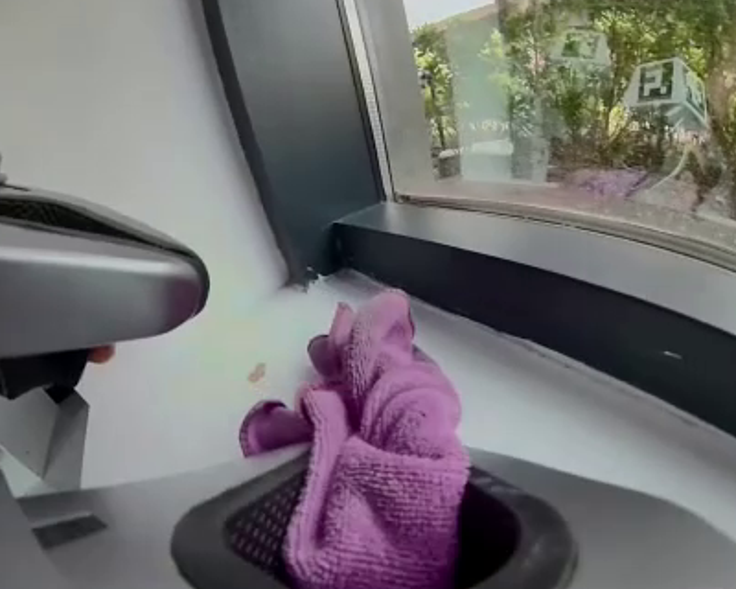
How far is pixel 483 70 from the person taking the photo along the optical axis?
185mm

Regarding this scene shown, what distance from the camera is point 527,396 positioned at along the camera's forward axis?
0.126 metres

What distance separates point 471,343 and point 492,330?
0.017 metres

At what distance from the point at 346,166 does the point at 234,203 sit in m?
0.110

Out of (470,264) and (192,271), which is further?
(470,264)

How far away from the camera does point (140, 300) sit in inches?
2.58

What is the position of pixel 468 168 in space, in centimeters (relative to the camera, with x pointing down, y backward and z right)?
(-12.2, -24.6, 9.5)

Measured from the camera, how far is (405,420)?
0.283 feet

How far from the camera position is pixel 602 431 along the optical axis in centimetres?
9.7

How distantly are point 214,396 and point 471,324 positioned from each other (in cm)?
18.7

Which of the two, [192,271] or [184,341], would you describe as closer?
[192,271]

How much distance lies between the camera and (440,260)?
180 millimetres

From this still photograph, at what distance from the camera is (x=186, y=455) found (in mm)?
140

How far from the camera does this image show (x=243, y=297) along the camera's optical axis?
10.72 inches

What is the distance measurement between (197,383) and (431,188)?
0.906 ft

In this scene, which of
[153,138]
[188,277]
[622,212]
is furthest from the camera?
[153,138]

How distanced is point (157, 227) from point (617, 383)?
34.0 centimetres

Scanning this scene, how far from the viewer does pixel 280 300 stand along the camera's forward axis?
268 millimetres

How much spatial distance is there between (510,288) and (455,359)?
0.053m

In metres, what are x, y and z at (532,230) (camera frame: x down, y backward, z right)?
(-0.042, -0.163, 0.107)

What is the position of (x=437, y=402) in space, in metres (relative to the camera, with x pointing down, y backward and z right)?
(0.038, -0.093, 0.024)

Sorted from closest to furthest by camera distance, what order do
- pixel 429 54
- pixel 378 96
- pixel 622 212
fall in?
pixel 622 212 < pixel 429 54 < pixel 378 96

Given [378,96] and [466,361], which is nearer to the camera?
[466,361]
